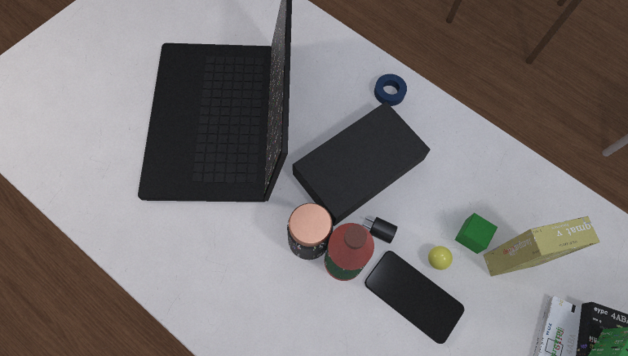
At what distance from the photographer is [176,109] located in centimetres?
83.5

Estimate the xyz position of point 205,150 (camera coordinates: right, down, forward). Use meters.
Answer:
(-0.195, -0.049, 0.806)

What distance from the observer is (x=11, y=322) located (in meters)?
1.44

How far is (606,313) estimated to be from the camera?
692 mm

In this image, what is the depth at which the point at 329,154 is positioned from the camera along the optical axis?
773mm

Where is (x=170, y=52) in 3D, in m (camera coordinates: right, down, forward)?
(-0.282, -0.246, 0.881)

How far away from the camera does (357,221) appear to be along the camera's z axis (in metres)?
0.78

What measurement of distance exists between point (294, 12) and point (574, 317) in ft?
2.52

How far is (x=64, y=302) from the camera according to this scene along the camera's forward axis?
146.6 cm

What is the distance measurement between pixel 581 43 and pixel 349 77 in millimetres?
1560

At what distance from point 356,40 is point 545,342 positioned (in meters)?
0.65

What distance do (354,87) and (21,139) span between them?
61.9 cm

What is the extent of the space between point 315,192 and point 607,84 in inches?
67.10

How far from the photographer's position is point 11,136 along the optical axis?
0.82 metres

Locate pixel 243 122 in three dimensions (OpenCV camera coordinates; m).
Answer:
(-0.130, -0.103, 0.829)

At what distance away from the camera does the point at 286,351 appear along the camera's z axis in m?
0.70

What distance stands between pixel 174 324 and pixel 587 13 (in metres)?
2.17

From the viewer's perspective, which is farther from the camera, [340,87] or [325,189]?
[340,87]

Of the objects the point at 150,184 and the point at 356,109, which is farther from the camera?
the point at 356,109

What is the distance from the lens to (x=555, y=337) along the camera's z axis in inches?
27.70
